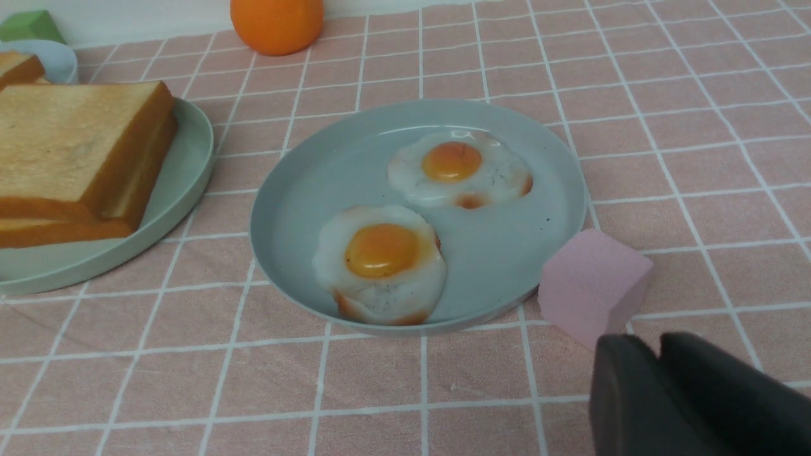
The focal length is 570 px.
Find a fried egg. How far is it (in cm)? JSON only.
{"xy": [378, 263], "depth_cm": 29.5}
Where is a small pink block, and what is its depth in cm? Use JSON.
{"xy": [595, 274], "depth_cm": 24.3}
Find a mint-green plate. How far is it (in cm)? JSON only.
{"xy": [43, 268], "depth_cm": 33.7}
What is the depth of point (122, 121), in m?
0.357
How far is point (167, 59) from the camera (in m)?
0.513
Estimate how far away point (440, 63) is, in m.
0.456
